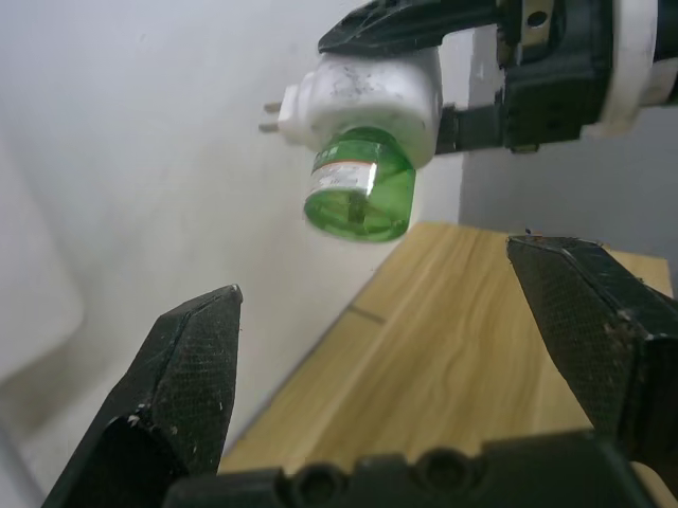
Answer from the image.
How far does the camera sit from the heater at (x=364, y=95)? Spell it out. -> fourteen centimetres
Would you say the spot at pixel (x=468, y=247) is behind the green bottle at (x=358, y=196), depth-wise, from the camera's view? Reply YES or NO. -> YES
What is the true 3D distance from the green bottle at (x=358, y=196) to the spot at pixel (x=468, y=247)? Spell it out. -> forty-four centimetres
